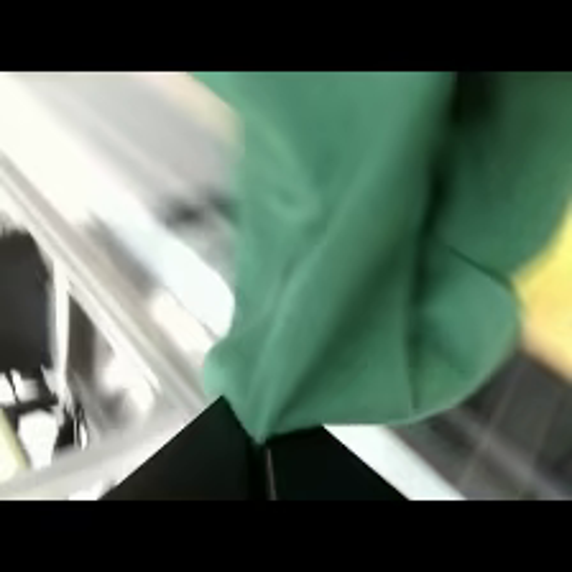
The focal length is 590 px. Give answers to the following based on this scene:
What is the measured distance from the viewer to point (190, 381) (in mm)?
473

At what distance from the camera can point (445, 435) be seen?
0.298 metres

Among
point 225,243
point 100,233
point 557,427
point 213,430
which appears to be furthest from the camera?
point 100,233

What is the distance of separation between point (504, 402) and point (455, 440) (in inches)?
1.52

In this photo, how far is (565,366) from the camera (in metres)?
0.234

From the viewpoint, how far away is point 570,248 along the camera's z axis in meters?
0.221

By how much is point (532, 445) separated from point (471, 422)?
0.102 ft

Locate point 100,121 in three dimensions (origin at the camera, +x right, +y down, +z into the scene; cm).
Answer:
(-13.2, -17.6, 52.5)

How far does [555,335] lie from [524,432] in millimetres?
51

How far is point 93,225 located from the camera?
57.8cm

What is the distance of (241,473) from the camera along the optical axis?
0.443ft

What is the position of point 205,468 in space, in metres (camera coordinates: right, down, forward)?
(-0.010, 0.034, 0.132)

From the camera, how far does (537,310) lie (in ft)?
0.773

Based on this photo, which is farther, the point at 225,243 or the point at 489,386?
the point at 225,243

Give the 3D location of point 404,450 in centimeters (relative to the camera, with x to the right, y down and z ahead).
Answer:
(8.6, 7.3, 32.1)

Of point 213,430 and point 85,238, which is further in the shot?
point 85,238

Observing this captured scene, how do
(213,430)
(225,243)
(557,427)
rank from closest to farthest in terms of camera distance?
1. (213,430)
2. (557,427)
3. (225,243)

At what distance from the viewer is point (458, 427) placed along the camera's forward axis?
11.43 inches

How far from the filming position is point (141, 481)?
0.417ft

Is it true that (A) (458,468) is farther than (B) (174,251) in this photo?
No

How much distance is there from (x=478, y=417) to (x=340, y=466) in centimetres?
17.0

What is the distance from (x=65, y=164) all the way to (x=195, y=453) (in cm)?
52.9

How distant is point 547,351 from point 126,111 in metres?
0.383
